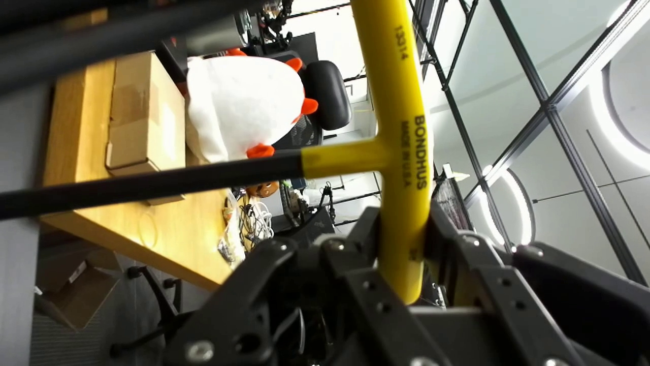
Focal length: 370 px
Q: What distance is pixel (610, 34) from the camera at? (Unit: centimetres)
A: 303.1 centimetres
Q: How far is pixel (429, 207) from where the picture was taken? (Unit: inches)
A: 5.7 inches
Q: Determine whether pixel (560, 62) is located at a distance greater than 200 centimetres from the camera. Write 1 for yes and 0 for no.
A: 1
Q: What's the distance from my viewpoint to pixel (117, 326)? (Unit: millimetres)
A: 1634 millimetres
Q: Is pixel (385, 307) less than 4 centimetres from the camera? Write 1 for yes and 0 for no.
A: 0
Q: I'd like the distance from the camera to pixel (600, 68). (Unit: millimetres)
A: 3314 millimetres
